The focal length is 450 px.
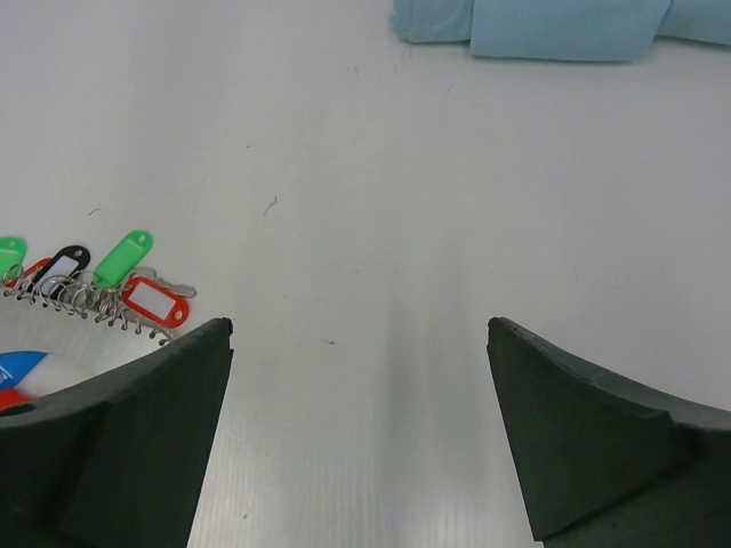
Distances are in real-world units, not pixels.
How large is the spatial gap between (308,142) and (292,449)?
21.7 centimetres

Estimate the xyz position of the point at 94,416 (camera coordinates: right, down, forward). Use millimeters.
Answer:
(-45, 23, 73)

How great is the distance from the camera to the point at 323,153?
333mm

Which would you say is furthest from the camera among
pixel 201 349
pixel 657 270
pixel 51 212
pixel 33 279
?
pixel 51 212

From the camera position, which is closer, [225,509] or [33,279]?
[225,509]

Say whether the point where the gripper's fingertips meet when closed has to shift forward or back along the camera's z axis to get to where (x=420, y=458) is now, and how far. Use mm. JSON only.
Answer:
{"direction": "forward", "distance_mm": 103}

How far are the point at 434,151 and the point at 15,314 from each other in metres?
0.314

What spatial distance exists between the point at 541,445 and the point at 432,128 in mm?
276

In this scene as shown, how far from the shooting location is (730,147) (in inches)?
12.45

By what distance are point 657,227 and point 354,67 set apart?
0.256 metres

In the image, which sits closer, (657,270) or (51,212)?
(657,270)

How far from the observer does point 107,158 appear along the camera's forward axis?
1.132ft

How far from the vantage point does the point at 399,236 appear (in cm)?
30.4

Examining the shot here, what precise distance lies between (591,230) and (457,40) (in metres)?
0.194

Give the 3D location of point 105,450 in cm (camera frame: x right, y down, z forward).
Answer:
(-4.5, 3.0, 7.6)

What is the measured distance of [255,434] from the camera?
26.3 centimetres

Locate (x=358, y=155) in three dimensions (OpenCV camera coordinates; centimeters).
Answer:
(-0.5, -8.9, 33.1)

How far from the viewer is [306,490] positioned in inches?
9.85

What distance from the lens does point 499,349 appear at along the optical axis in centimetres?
13.7

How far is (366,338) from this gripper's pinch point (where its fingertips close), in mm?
132

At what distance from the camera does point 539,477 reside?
0.106 meters

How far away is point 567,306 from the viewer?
280 millimetres

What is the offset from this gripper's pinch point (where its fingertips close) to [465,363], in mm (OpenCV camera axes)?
(62, 37, 121)

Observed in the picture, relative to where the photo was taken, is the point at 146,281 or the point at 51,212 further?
the point at 51,212

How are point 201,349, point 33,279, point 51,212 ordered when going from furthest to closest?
1. point 51,212
2. point 33,279
3. point 201,349

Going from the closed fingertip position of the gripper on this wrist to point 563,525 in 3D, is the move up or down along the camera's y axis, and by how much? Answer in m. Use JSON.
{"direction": "down", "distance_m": 0.036}

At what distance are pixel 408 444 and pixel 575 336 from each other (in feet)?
0.399
